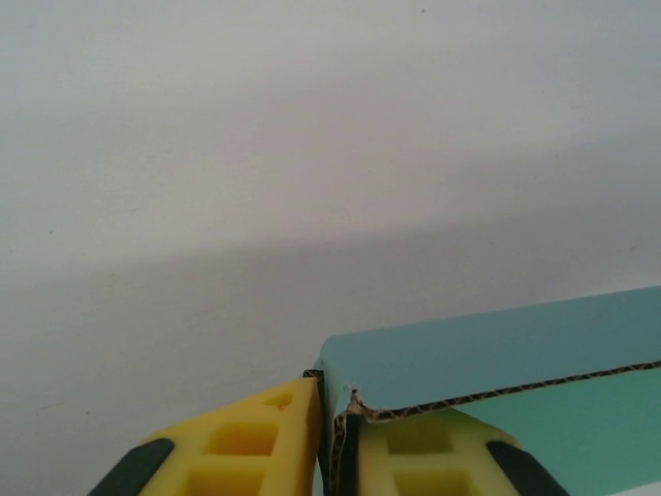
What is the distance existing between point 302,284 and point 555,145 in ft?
0.66

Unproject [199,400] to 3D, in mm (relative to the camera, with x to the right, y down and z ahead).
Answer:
(-56, 67, 177)

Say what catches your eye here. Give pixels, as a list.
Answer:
- paper box (496, 351)

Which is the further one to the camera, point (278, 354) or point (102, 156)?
point (102, 156)

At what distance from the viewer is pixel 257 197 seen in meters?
0.22

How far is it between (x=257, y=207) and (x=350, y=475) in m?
0.16

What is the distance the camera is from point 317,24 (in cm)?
27.9

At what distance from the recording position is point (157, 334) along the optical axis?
18.5 centimetres

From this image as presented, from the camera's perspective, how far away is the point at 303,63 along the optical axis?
0.26 meters

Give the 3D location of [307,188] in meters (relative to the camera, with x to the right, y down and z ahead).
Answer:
(-0.011, -0.033, 0.227)

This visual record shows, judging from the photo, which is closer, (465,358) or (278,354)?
(465,358)

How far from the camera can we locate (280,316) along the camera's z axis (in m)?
0.20

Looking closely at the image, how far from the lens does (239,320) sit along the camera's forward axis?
0.634 ft

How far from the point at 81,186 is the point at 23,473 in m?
0.13

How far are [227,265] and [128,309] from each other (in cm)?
4.9

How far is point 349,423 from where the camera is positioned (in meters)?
0.07

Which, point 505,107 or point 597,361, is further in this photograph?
point 505,107

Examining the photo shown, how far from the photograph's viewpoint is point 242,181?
0.729 ft
